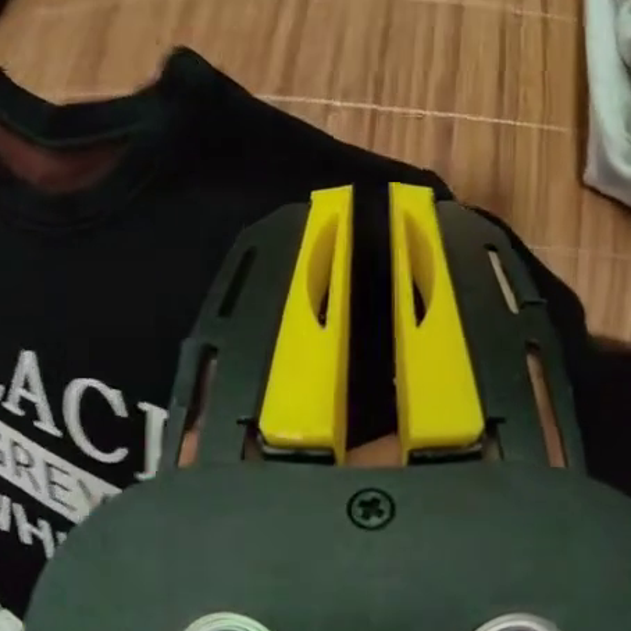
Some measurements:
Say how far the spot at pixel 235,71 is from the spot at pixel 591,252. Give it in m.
~0.182 m.
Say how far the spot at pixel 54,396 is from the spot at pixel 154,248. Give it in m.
~0.109 m.
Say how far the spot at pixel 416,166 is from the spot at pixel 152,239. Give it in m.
~0.120 m.
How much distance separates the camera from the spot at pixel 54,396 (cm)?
~19.3 cm.
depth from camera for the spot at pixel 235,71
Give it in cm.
~15.3 cm.
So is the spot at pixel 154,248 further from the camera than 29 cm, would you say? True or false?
False.
